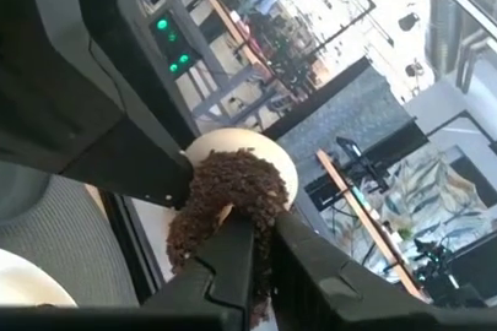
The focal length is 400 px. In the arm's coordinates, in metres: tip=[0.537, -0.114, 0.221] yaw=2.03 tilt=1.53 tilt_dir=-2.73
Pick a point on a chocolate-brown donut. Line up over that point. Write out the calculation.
Chocolate-brown donut: pixel (231, 201)
Spot straight below the gripper: (253, 229)
Offset right in the image: about -0.011 m
Offset up in the image: about 0.001 m
Image right, in the arm's axes = (cos(yaw), sin(yaw)) = (cos(2.03), sin(2.03)) = (-0.443, 0.896)
Image up, in the arm's axes = (-sin(yaw), cos(yaw)) = (-0.896, -0.443)
Move = offset right * image right + offset up * image up = -0.011 * (-0.443, 0.896) + 0.001 * (-0.896, -0.443) = (0.004, -0.010) m
New position = tip + move = (0.537, -0.114) + (0.004, -0.010) = (0.541, -0.124) m
Length of the move = sqrt(0.004^2 + (-0.010)^2) = 0.011 m
Lined up already (within 0.02 m)? 0.011 < 0.02, so yes
